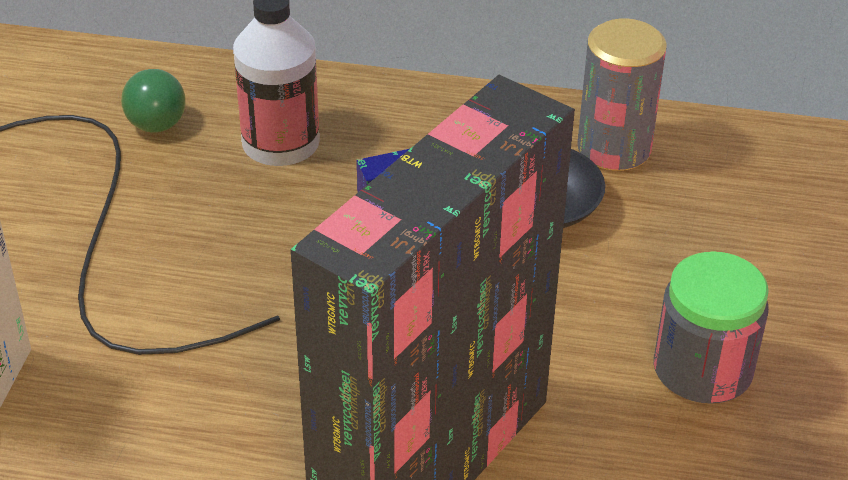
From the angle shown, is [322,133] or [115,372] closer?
[115,372]

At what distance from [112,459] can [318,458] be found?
205mm

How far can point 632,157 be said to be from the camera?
1357 millimetres

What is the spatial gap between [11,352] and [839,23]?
184.0cm

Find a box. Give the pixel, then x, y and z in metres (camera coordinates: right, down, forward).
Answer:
(436, 297), at (0.007, 0.034, 0.932)

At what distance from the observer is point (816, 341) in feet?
4.014

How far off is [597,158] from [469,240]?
45.0 centimetres

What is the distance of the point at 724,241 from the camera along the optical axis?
4.284 feet

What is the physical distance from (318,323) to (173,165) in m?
0.499

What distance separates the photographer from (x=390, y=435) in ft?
3.161

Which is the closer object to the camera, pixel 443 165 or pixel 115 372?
pixel 443 165

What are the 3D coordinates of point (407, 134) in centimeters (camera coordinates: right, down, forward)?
(-1.5, -9.5, 140.4)

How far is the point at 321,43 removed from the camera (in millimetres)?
2580

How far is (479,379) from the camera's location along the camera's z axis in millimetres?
1044

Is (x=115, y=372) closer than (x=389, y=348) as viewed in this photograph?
No

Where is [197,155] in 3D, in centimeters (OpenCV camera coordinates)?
(-20.1, -7.5, 137.9)

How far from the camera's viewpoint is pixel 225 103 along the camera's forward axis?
143.3cm

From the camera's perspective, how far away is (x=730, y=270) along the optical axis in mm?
1144
